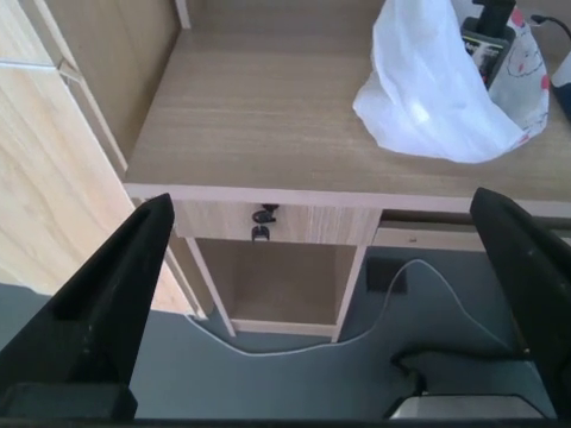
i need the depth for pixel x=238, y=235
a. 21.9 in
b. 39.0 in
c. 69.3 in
a.
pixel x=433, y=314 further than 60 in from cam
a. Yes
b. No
b.
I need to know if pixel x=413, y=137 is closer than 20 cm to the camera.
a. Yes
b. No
b.
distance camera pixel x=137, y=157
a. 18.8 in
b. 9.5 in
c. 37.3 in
a.
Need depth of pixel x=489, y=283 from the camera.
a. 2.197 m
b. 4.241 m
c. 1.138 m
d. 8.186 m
c.
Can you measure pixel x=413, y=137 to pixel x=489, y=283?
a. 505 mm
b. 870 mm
b.
